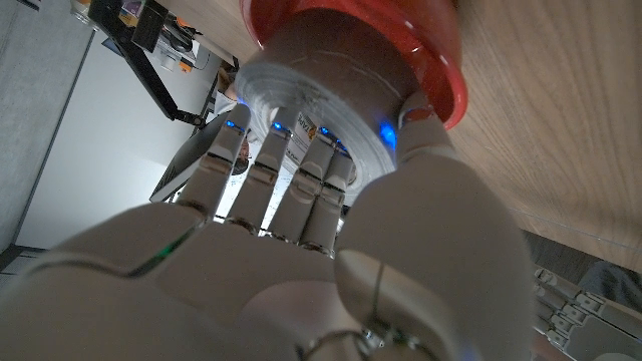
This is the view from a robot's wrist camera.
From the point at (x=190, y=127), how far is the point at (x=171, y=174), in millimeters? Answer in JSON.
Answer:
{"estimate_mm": 1657}
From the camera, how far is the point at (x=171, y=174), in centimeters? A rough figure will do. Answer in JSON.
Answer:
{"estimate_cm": 55}
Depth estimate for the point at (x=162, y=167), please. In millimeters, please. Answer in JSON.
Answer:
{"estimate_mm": 1922}
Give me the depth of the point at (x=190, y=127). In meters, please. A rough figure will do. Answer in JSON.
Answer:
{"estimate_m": 1.96}
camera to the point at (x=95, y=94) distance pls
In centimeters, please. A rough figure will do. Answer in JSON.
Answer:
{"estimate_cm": 160}
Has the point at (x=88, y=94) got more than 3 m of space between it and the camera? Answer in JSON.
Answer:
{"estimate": false}
